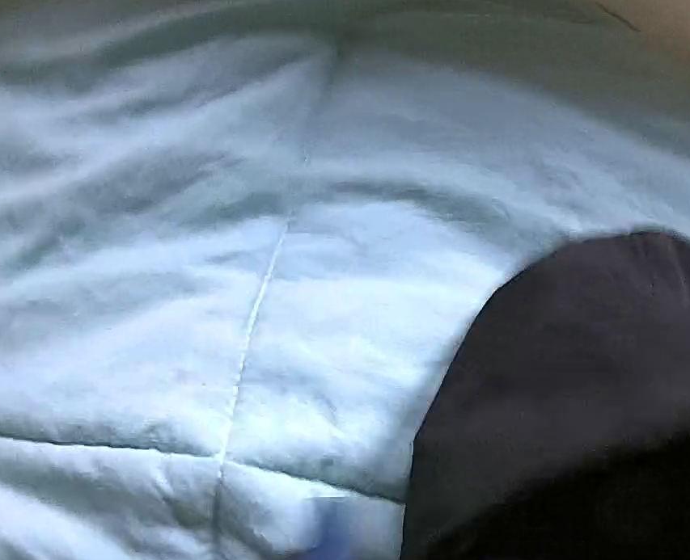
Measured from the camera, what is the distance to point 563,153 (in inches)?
7.27

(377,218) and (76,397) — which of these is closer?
(76,397)

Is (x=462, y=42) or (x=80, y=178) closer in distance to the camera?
(x=80, y=178)

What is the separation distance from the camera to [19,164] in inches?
5.96

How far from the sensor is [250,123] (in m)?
0.176

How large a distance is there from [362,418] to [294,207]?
0.070 meters

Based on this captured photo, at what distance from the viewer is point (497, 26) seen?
0.212 metres

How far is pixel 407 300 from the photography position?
0.147m

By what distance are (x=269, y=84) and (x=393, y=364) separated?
122mm

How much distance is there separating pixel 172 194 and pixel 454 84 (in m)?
0.119

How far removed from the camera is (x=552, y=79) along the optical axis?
20.1 cm

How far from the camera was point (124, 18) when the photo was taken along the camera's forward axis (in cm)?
19.4

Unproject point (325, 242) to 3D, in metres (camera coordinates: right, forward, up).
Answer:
(-0.006, 0.152, 0.012)

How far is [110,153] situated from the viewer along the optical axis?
160 mm

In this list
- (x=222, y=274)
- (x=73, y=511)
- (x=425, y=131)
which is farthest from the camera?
(x=425, y=131)

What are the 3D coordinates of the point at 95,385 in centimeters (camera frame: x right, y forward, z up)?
(-6.6, 11.6, -2.4)

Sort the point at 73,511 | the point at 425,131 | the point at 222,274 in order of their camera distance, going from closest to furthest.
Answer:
the point at 73,511
the point at 222,274
the point at 425,131

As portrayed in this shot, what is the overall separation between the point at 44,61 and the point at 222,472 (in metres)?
0.194

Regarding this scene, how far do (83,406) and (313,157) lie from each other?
4.28 inches

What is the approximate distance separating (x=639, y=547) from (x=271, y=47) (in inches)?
8.90

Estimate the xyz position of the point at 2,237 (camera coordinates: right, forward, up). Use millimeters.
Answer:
(-111, 134, 19)

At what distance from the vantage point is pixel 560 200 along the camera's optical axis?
6.91 inches

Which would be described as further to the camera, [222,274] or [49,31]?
[49,31]
